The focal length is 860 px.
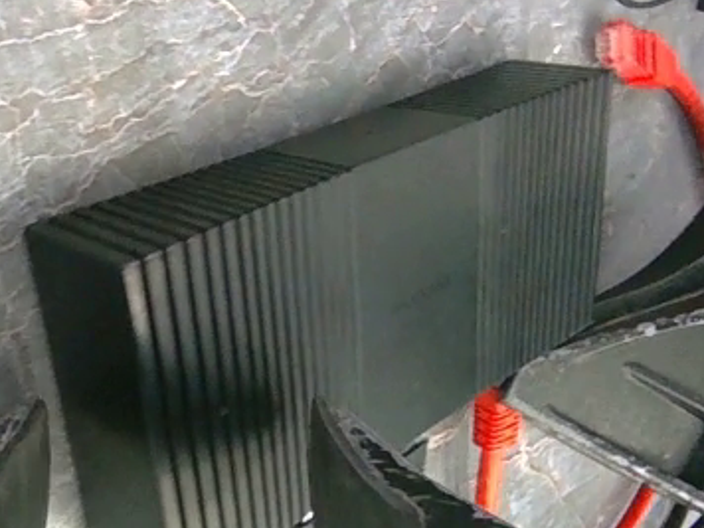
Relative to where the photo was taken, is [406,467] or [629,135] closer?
[406,467]

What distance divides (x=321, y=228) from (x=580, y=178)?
87 millimetres

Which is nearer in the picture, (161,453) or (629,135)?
(161,453)

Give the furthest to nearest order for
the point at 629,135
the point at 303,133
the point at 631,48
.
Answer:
the point at 629,135 → the point at 631,48 → the point at 303,133

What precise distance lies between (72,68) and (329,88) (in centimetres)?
6.2

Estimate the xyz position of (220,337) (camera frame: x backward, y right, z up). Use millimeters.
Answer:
(-140, -22, -12)

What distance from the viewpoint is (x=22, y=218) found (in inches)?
5.26

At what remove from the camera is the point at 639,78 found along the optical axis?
0.278 meters

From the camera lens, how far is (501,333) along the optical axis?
0.679 ft

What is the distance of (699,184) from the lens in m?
0.343

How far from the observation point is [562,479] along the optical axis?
0.318m

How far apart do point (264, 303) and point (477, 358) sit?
0.234ft

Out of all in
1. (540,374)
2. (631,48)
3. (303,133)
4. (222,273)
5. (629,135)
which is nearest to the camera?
(222,273)

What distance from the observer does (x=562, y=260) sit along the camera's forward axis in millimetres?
219

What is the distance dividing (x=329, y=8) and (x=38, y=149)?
0.071 metres

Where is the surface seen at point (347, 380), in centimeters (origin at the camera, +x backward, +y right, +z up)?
(-16.7, -0.1, -2.3)

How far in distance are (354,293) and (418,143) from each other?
3.2cm

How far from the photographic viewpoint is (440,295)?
7.28 inches

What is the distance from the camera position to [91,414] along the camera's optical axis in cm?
14.1

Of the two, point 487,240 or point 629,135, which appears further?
point 629,135

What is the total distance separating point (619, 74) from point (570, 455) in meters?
0.132

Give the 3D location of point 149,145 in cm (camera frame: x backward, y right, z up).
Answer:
(-15.0, -3.6, 2.1)

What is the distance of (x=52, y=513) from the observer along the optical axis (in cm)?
15.0
